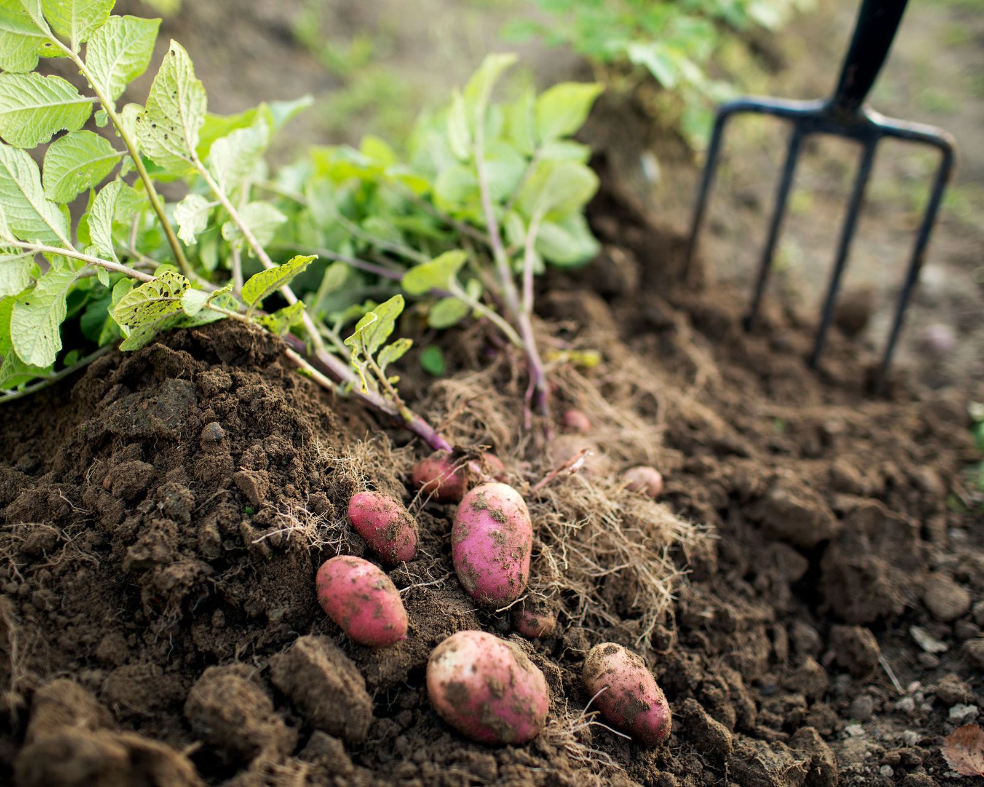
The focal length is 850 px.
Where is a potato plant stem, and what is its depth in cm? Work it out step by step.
Location: (316, 337)
Edge pixels: (192, 154), (434, 449)
Apparent size = √((434 − 192)² + (449 − 154)²) = 382 px
Real size ≈ 25.5 cm
Depth = focal length × real size ÷ apparent size = 850 × 25.5 ÷ 382 = 56.7 cm
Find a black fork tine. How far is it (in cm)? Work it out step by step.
Location: (926, 222)
Edge pixels: (880, 390), (928, 126)
Apparent size = √((928 − 880)² + (390 − 126)²) = 268 px
Real size ≈ 24.2 cm
Depth = focal length × real size ÷ apparent size = 850 × 24.2 ÷ 268 = 76.8 cm
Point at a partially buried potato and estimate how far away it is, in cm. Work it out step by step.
Location: (487, 688)
Edge pixels: (433, 650), (542, 727)
Apparent size = √((542 − 433)² + (727 − 650)²) = 133 px
Real size ≈ 6.8 cm
Depth = focal length × real size ÷ apparent size = 850 × 6.8 ÷ 133 = 43.5 cm
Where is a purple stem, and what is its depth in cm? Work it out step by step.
Location: (368, 398)
Edge pixels: (285, 336), (449, 450)
Apparent size = √((449 − 285)² + (450 − 336)²) = 200 px
Real size ≈ 13.4 cm
Depth = focal length × real size ÷ apparent size = 850 × 13.4 ÷ 200 = 57.0 cm
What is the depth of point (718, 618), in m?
0.56
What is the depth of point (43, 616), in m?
0.44
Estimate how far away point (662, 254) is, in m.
0.86
